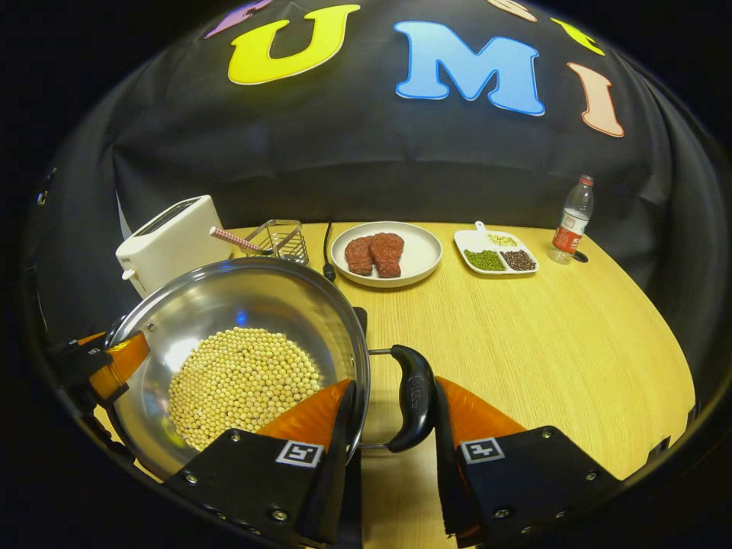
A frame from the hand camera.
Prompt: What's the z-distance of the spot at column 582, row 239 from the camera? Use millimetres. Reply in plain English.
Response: The camera sees the spot at column 582, row 239 at a depth of 486 millimetres.

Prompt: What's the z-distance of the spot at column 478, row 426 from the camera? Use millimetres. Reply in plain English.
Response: The camera sees the spot at column 478, row 426 at a depth of 74 millimetres.

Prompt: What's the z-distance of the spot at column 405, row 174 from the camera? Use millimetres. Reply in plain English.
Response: The camera sees the spot at column 405, row 174 at a depth of 492 millimetres.

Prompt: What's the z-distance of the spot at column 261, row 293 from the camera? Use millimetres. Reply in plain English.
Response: The camera sees the spot at column 261, row 293 at a depth of 236 millimetres.

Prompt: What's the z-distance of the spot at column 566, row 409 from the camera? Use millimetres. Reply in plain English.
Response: The camera sees the spot at column 566, row 409 at a depth of 173 millimetres.

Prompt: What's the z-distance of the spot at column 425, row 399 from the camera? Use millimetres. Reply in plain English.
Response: The camera sees the spot at column 425, row 399 at a depth of 108 millimetres.

